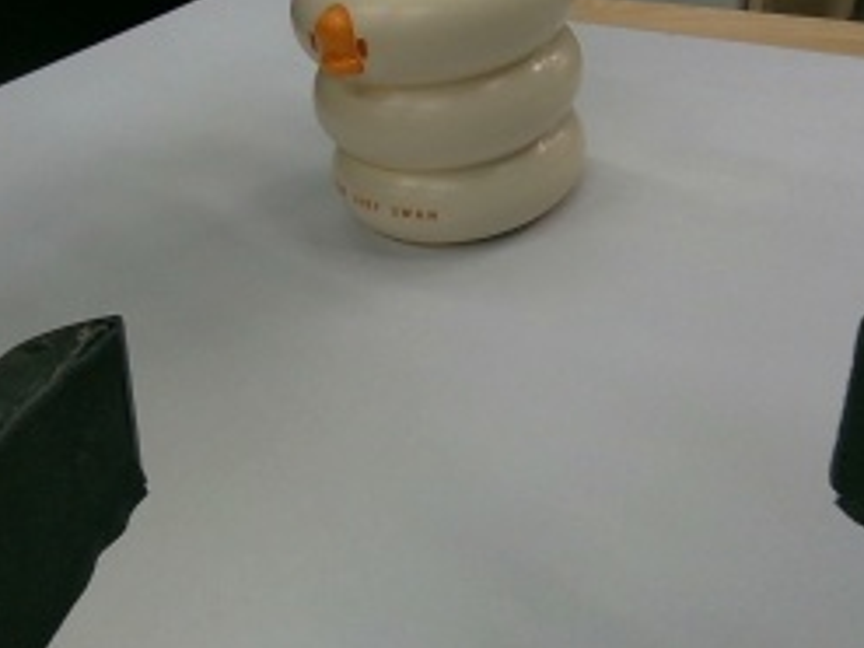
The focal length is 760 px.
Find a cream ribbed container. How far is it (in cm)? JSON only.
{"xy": [445, 50], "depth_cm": 24.2}
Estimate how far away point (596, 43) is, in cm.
42.7
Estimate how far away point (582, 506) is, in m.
0.194
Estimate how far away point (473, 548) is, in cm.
18.9
